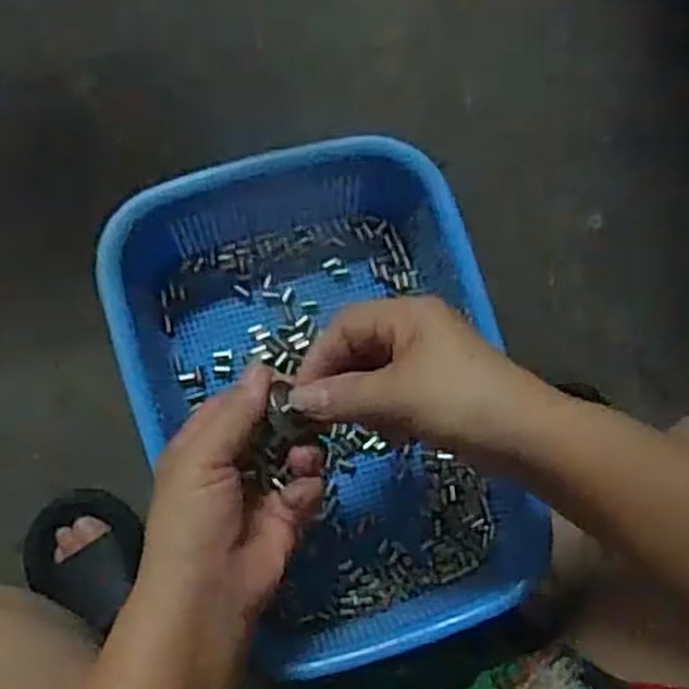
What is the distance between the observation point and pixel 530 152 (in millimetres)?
888

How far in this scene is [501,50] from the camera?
900mm

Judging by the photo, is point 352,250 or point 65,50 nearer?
point 352,250

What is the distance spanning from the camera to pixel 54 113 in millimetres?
920

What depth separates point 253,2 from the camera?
0.96m

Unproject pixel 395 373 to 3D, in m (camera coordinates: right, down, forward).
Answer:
(0.025, 0.016, 0.369)

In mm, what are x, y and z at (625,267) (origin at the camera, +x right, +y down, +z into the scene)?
(299, -75, 849)

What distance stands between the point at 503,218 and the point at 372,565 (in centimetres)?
50.9

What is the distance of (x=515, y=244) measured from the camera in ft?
2.94

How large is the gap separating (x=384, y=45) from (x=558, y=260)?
11.77 inches

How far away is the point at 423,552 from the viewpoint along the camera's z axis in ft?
1.65

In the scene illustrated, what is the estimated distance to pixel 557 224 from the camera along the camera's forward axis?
34.37 inches

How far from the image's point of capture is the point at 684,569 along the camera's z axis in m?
0.35

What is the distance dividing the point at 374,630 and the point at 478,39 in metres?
0.66

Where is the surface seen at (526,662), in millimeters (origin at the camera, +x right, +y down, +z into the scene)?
(115, 200, 464)

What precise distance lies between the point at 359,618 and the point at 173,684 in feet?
0.58

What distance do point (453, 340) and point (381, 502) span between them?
0.18 metres

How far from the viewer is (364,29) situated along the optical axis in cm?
94.4

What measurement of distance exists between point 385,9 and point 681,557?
745 millimetres
